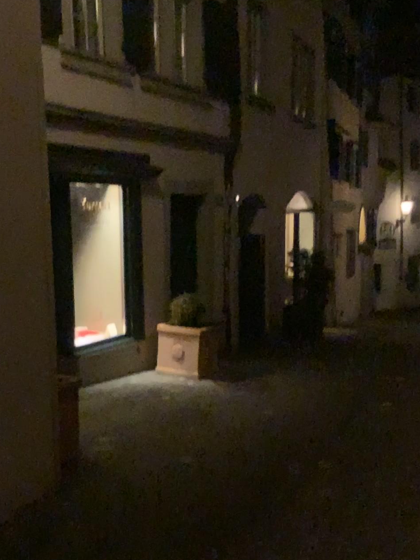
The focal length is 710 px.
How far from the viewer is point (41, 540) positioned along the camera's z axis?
3552 mm

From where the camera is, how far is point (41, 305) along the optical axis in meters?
3.99

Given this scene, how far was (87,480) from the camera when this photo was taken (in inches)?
179

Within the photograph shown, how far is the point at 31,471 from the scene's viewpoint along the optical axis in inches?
156

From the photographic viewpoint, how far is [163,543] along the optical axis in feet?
11.9

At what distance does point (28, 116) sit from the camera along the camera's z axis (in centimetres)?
387

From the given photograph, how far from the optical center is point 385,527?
390 centimetres

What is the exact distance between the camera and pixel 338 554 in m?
3.56
